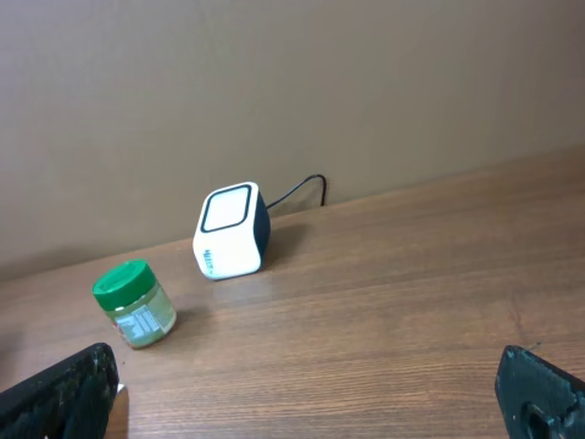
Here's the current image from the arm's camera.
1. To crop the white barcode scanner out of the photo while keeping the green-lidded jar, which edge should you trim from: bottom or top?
Top.
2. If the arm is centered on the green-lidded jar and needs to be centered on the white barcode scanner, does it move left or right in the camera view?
Right.
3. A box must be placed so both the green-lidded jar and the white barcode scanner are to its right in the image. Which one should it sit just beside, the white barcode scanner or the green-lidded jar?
The green-lidded jar.
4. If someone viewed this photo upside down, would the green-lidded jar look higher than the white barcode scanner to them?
Yes.
